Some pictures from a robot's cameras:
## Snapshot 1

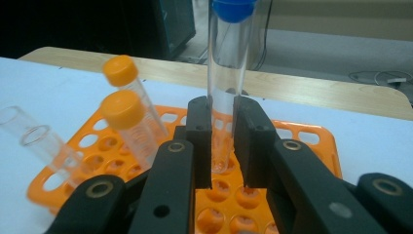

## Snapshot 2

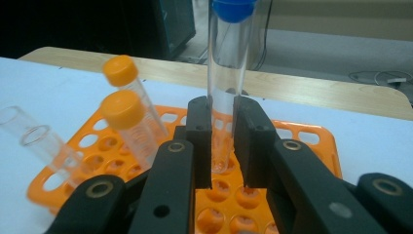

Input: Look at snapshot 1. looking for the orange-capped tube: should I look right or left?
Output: Left
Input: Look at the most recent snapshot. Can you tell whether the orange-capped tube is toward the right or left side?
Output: Left
